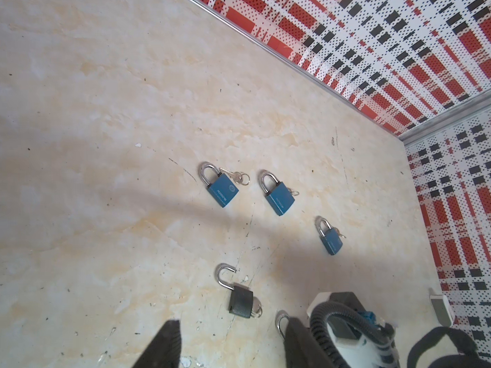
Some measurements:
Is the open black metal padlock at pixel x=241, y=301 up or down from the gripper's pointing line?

Down.

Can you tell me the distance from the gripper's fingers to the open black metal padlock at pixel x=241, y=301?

Around 21.7cm.

